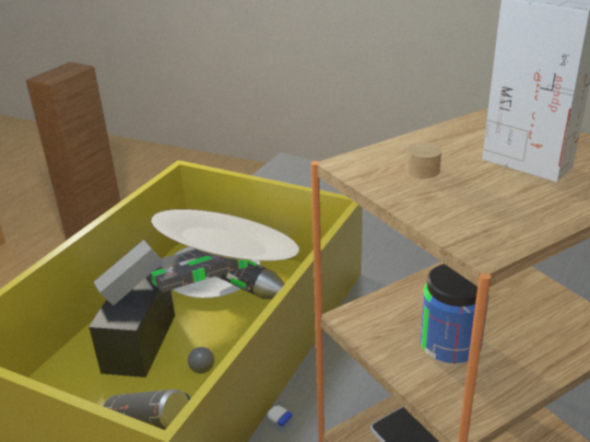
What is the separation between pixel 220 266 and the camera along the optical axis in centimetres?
112.7

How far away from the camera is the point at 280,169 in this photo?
170.6cm

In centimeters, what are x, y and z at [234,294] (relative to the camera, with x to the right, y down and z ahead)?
(-11.2, 13.7, 127.9)

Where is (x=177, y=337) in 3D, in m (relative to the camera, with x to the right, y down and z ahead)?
(-0.202, 0.200, 1.182)

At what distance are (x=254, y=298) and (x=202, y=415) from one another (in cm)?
43.5

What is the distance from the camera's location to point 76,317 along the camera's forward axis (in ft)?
3.90

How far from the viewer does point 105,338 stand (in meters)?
1.07

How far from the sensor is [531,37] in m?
0.65

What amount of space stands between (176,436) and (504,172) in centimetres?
47.3

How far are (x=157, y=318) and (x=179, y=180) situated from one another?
0.35 m

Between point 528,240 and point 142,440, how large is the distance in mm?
495

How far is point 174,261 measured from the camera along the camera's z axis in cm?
116.0

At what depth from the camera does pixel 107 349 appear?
3.543 ft

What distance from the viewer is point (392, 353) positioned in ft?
2.62

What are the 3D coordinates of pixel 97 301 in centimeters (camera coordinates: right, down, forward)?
(-35.2, 14.4, 123.1)

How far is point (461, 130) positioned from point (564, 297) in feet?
0.87

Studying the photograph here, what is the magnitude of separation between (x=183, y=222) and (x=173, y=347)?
0.719 ft

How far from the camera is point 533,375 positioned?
0.76 meters
